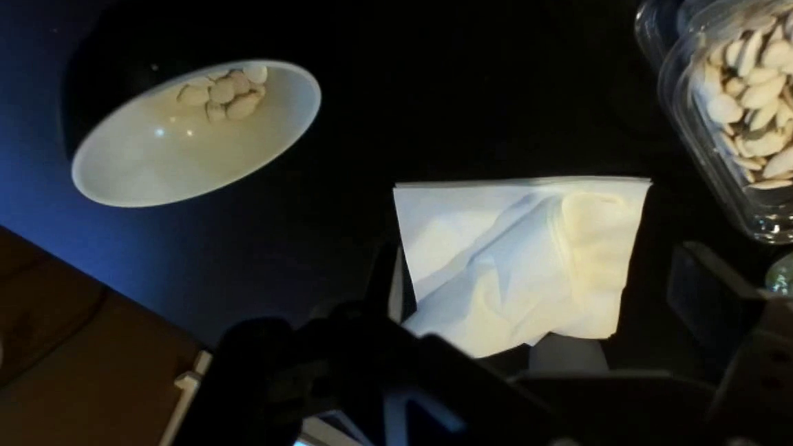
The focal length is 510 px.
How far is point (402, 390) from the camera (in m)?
0.091
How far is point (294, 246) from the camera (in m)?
0.396
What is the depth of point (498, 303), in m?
0.411
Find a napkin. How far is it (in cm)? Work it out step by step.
Pixel: (518, 245)
Endpoints: (409, 271), (629, 262)
Size in pixels = √((629 − 409)² + (271 − 262)²) = 220 px
Physical size ≈ 17.2 cm
Depth = focal length × physical size ÷ size in pixels = 510 × 17.2 ÷ 220 = 39.9 cm
